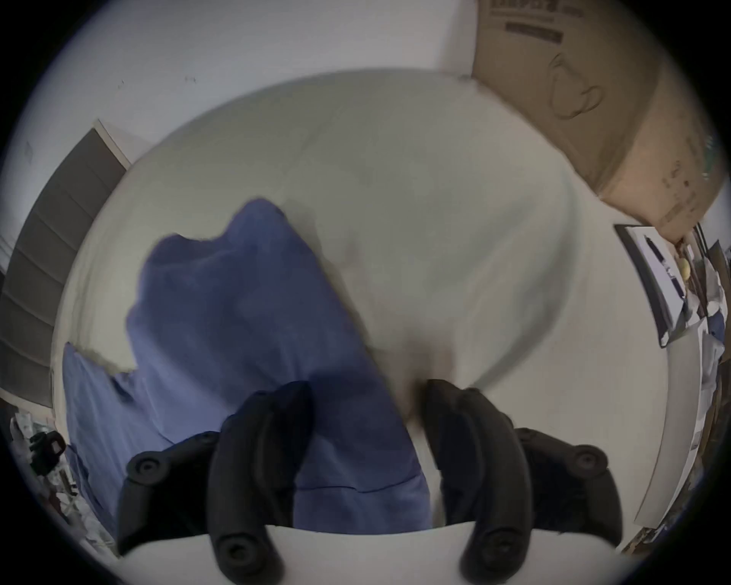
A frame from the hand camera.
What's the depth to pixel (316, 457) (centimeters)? It's roughly 9.1 centimeters from the lens.
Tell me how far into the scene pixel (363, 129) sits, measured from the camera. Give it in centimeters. Roughly 20.8 centimeters.
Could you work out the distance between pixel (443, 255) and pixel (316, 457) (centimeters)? Roughly 14.0 centimeters.
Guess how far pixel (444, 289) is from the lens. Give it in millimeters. I'd say 121 millimeters.
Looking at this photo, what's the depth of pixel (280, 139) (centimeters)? Roughly 21.8 centimeters.
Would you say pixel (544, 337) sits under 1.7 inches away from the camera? No.
